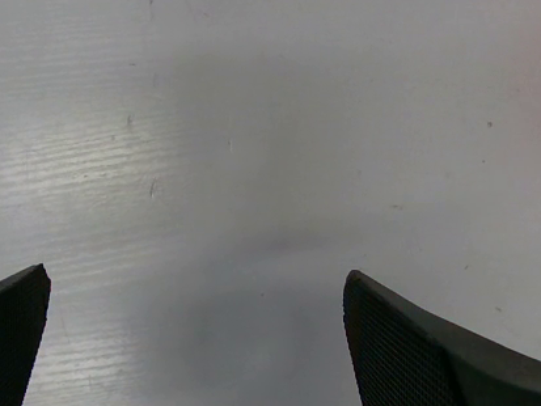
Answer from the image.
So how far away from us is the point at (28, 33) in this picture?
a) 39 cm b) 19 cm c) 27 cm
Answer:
c
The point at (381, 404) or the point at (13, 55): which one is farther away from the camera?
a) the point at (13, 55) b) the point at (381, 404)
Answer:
a
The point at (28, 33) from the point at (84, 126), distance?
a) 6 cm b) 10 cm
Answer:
a
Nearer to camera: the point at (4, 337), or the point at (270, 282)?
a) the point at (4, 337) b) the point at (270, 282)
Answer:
a
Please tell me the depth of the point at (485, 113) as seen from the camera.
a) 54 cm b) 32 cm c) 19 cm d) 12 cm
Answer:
b
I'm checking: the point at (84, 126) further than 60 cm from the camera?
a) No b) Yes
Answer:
a
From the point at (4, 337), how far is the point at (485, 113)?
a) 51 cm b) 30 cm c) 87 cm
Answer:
b
